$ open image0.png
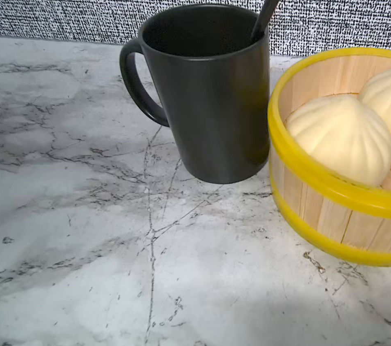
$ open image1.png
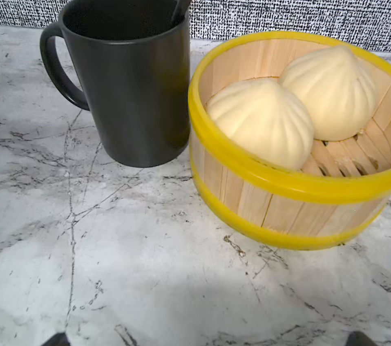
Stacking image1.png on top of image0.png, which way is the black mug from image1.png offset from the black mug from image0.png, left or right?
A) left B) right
A

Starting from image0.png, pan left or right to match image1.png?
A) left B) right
B

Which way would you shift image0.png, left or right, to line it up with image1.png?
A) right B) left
B

